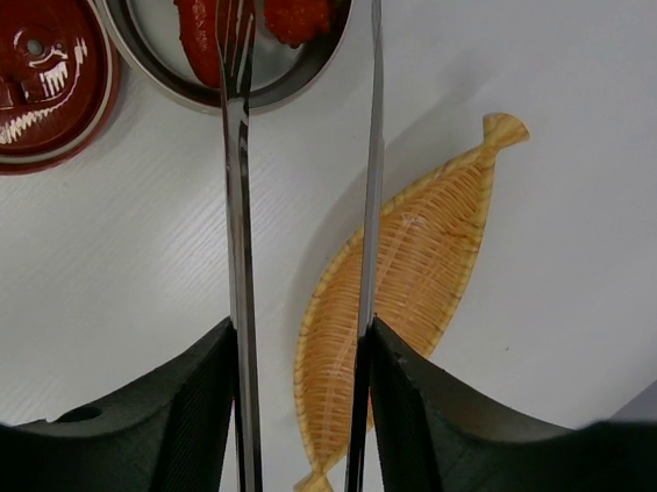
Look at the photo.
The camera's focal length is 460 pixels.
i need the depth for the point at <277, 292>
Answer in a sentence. From the lens, the point at <277, 292> is about 31.5 cm away.
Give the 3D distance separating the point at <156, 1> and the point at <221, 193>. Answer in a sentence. The point at <156, 1> and the point at <221, 193> sit about 10.6 cm from each other.
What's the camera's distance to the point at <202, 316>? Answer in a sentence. Relative to the camera, the point at <202, 316> sits at a depth of 30.6 cm.
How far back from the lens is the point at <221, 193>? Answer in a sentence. Relative to the camera, the point at <221, 193> sits at a depth of 27.7 cm.
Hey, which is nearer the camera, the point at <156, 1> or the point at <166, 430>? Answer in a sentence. When the point at <156, 1> and the point at <166, 430> are compared by distance to the camera, the closer is the point at <166, 430>.
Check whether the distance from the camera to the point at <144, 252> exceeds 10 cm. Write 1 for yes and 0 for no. 1
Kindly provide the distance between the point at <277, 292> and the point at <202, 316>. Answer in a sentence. The actual distance between the point at <277, 292> and the point at <202, 316> is close to 5.3 cm.
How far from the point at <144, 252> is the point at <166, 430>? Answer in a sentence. Going straight from the point at <166, 430> to the point at <144, 252> covers 22.7 cm.
